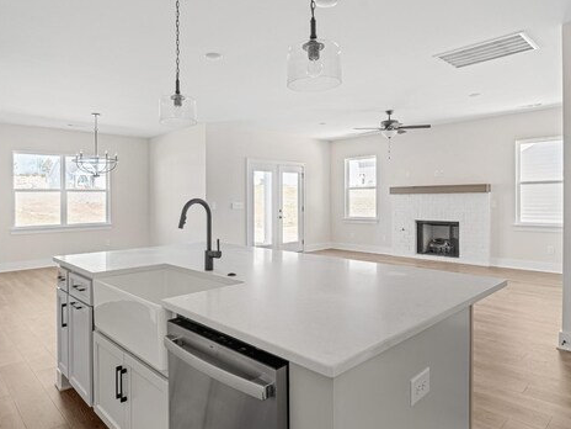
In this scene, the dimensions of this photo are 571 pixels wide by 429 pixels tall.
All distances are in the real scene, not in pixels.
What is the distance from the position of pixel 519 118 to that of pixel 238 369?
287 inches

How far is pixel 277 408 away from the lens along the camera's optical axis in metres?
1.02

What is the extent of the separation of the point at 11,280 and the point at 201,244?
4676 millimetres

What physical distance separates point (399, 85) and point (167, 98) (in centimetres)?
332

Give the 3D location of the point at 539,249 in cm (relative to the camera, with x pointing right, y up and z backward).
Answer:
(414, -58, -661)

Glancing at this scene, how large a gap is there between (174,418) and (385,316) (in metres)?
0.84

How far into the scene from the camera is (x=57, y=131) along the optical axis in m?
7.45

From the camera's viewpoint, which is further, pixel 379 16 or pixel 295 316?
pixel 379 16

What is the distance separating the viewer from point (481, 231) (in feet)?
23.6

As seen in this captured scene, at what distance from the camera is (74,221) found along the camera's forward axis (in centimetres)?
772

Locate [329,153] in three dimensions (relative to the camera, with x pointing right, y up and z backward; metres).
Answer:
(1.05, 1.47, -9.70)

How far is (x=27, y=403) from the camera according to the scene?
2.42 metres

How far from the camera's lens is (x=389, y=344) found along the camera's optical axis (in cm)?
105

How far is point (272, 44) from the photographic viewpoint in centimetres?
368

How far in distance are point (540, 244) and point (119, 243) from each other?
7.81m

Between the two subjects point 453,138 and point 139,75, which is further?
point 453,138

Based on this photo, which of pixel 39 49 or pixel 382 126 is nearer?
pixel 39 49

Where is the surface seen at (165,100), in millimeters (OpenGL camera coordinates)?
(-821, 776, -2724)

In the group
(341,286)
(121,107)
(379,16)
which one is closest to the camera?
(341,286)

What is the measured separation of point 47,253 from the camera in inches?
289

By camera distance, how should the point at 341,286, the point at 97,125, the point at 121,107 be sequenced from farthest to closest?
the point at 97,125 → the point at 121,107 → the point at 341,286

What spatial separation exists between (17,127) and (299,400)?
792cm

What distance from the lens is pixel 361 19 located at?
3.18 metres
